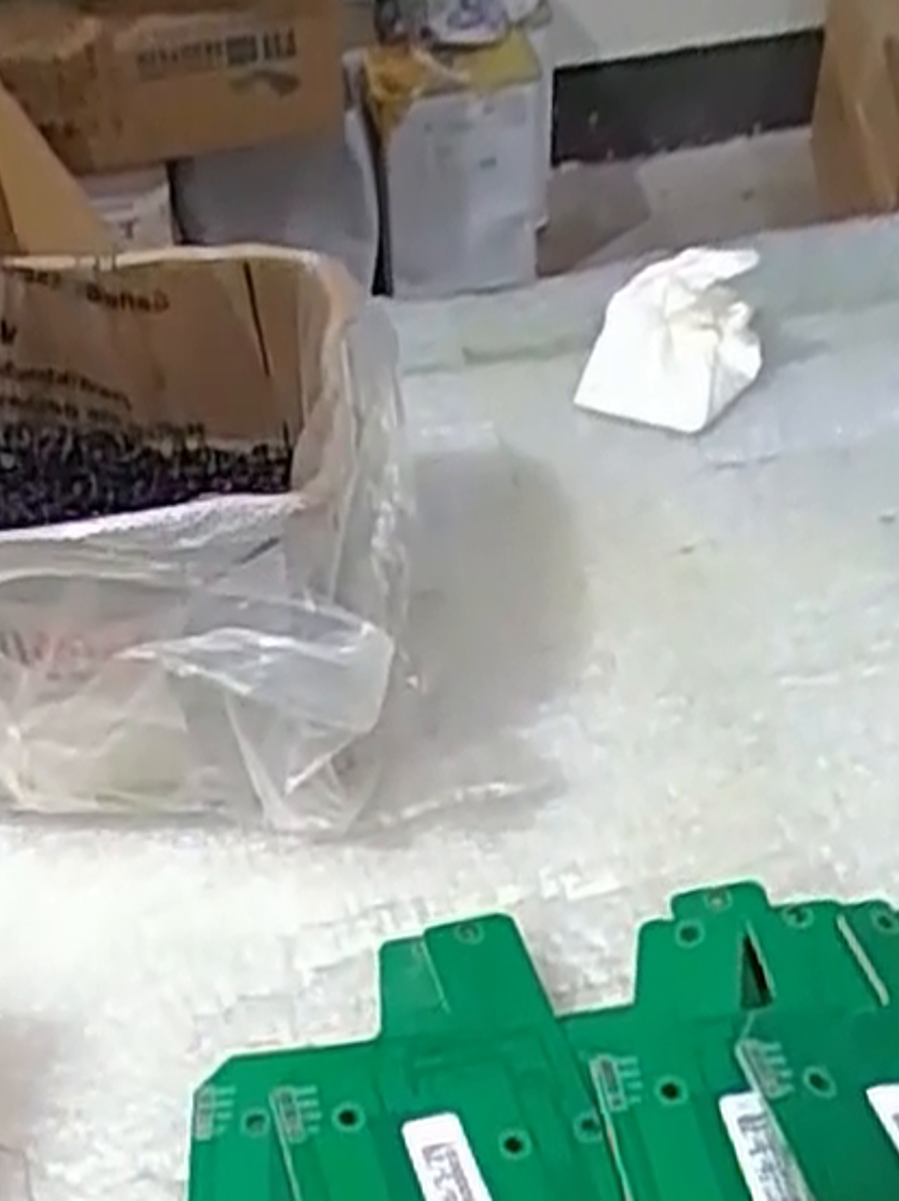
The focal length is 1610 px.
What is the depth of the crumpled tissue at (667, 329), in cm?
41.7
